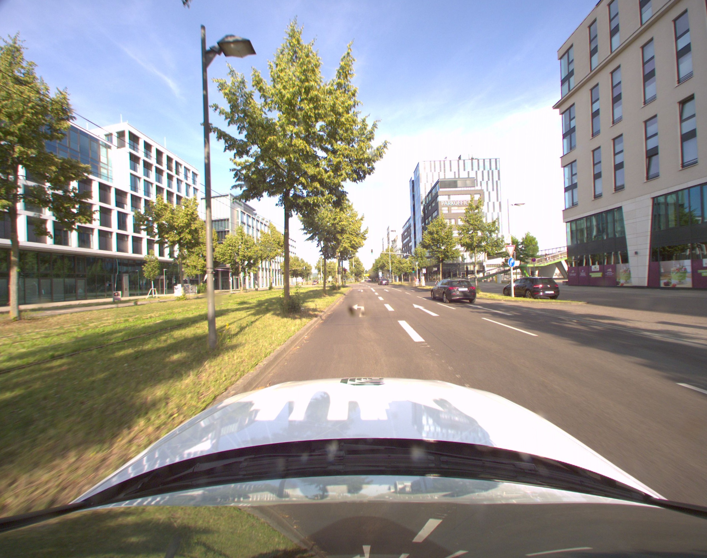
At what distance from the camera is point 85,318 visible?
11.8 m

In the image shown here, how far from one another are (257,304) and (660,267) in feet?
95.2

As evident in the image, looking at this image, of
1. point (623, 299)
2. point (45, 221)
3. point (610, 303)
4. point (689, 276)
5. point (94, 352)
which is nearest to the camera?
point (94, 352)

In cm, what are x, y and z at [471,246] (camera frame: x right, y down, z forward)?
(908, -248, 2131)

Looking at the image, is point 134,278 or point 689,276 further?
point 134,278

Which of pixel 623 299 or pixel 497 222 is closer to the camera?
pixel 623 299

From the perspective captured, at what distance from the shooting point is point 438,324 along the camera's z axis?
8.40 metres

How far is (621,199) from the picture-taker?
22184 mm

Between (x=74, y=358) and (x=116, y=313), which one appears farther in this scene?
(x=116, y=313)

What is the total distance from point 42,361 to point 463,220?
21.6 m

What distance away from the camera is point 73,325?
31.9ft

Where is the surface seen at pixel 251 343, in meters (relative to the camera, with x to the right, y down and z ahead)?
(-2.33, 1.42, 5.79)

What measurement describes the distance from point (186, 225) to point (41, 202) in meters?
7.61

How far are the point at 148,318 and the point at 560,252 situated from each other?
65603mm

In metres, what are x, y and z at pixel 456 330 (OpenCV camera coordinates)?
(2.76, 1.48, 7.45)

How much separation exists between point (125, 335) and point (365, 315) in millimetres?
7632

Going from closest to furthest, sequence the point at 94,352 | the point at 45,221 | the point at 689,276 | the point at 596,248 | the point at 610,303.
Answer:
the point at 94,352, the point at 45,221, the point at 610,303, the point at 689,276, the point at 596,248

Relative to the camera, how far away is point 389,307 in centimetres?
1370

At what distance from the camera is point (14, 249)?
30.1 metres

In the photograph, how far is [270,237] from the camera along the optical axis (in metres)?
40.6

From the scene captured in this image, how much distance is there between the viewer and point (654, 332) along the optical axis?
6.94 metres

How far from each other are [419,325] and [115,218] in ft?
169

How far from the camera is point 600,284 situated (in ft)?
80.8
